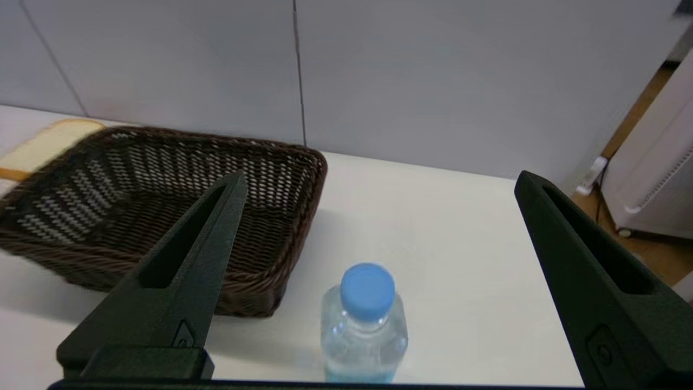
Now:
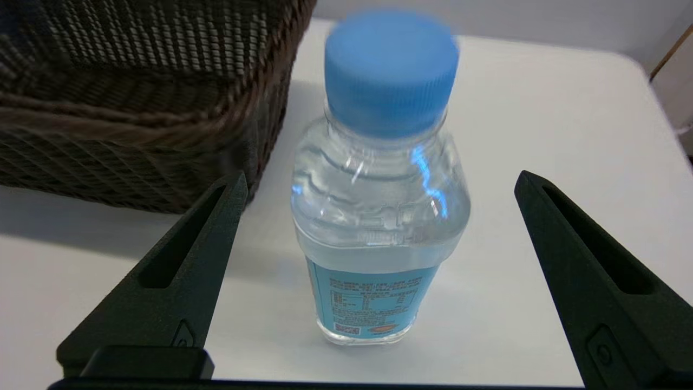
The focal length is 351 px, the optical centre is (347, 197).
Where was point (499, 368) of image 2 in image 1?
out of view
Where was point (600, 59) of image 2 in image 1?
hidden
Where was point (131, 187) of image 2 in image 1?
hidden
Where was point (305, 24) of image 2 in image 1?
[320, 191]
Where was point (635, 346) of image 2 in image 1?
on the gripper
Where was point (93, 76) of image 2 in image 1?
[161, 202]
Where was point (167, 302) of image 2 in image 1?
on the gripper
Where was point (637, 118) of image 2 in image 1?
hidden
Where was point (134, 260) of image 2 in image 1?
hidden
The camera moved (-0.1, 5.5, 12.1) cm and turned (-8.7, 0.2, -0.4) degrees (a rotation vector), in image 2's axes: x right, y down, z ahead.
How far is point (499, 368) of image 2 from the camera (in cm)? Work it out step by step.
Match in image 1: out of view, so can't triangulate
Depth ~ 18.8 cm
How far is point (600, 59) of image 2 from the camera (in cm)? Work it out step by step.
Match in image 1: hidden, so can't triangulate
Depth ~ 38.9 cm
